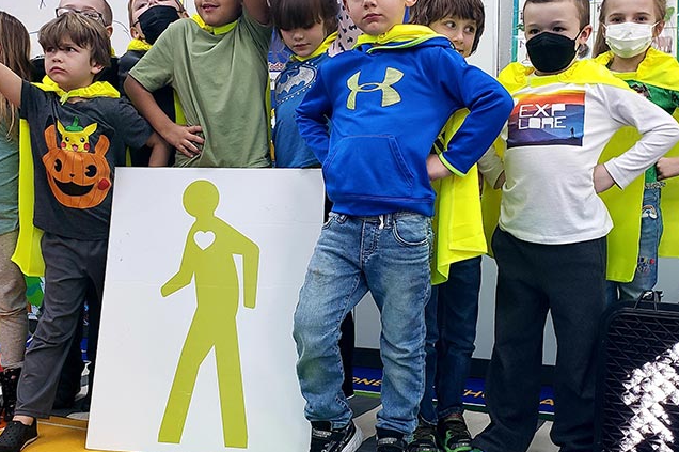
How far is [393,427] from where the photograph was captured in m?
1.70

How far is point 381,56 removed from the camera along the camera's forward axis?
1713mm

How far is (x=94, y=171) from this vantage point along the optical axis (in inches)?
78.4

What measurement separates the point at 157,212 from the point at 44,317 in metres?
0.40

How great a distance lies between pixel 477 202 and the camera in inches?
68.7

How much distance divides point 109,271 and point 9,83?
0.53m

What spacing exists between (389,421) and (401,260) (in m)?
0.35

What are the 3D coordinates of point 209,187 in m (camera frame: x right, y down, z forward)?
(-0.32, -0.09, 1.95)

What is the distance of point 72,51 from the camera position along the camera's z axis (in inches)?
77.5

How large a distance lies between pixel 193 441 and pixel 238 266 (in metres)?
0.42

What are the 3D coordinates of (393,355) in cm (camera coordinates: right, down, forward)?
(11, 27, 170)

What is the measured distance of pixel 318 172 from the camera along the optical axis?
188 centimetres

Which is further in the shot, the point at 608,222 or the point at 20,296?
the point at 20,296

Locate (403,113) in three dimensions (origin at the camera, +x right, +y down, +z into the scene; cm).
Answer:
(13, -23, 166)

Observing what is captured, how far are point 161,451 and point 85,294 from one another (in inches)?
18.3

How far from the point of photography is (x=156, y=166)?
6.73 ft

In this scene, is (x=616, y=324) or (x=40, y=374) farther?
(x=40, y=374)

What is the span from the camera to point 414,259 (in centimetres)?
167

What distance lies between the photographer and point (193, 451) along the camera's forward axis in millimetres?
1876

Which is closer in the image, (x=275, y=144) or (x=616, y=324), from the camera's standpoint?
(x=616, y=324)

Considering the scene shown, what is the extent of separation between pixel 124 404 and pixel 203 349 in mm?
241
